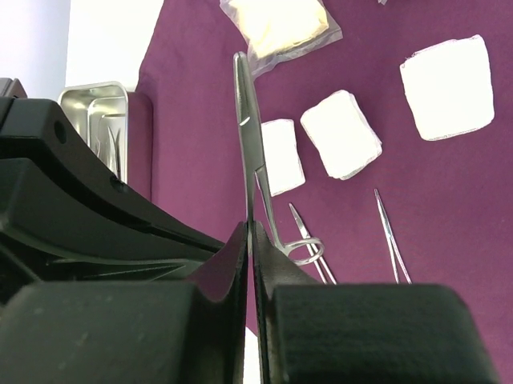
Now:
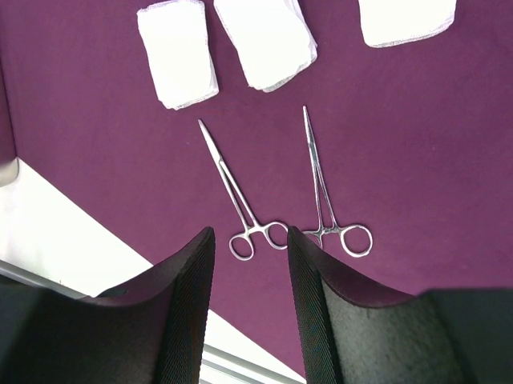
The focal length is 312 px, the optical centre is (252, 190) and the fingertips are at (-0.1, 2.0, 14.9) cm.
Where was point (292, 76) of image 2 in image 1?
[363, 167]
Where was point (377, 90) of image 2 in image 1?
[439, 173]
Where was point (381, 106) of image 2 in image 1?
[444, 186]
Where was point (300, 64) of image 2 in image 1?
[369, 157]
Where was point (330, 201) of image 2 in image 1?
[407, 270]
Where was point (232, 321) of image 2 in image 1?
out of view
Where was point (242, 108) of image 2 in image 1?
[324, 192]
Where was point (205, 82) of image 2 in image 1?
[295, 174]
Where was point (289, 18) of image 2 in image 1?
[357, 126]
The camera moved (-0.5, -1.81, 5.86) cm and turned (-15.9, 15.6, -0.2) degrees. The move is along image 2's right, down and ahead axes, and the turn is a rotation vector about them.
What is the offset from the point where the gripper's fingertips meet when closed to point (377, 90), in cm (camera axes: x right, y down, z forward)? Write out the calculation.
Match in image 1: (439, 173)
Lens distortion: small
With the camera's turn undone = (439, 173) rotated by (15.9, -15.6, 0.2) degrees = (344, 90)
Disparity in x = 344 - 377 = -33 px
Pixels from centre = 344 - 252 = 92 px
Depth = (focal length * move right - pixels from centre * move ahead) / disparity = (312 * (-0.5) - 92 * 5.86) / (-33) = (-156 - 539.12) / (-33) = -695.12 / (-33) = 21.1 cm
Right of the camera: about 8.6 cm
Down from the camera: about -6.8 cm
Offset = (right, down, depth) - fingertips = (8.6, -6.8, 21.1) - (-0.1, 2.0, 14.9) = (8.7, -8.8, 6.2) cm
Between the fingers? no
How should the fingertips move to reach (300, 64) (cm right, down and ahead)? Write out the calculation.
Match in image 1: (369, 157)
Lens distortion: small
With the camera's turn undone = (369, 157) rotated by (15.9, -15.6, 0.2) degrees = (283, 69)
Disparity in x = 283 - 300 = -17 px
Pixels from centre = 283 - 252 = 31 px
Depth = (focal length * move right - pixels from centre * move ahead) / disparity = (312 * (-0.5) - 31 * 5.86) / (-17) = (-156 - 181.66) / (-17) = -337.66 / (-17) = 19.9 cm
Right of the camera = (x - centre x) * depth / focal length = (300 - 252) * 19.9 / 312 = 3.1 cm
Down from the camera = (y - centre y) * depth / focal length = (64 - 190) * 19.9 / 312 = -8.0 cm
Offset = (right, down, depth) - fingertips = (3.1, -8.0, 19.9) - (-0.1, 2.0, 14.9) = (3.2, -10.0, 5.0) cm
Between the fingers? no
